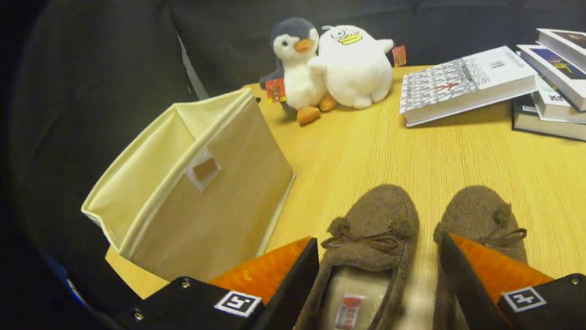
* **pixel of the storage box:** [203, 187]
* **the point at [232, 33] depth from viewpoint (inches):** 33.0
* **nearest pick (the point at [453, 94], the point at [467, 277]):** point at [467, 277]
* **toy penguin in frame:** Yes.
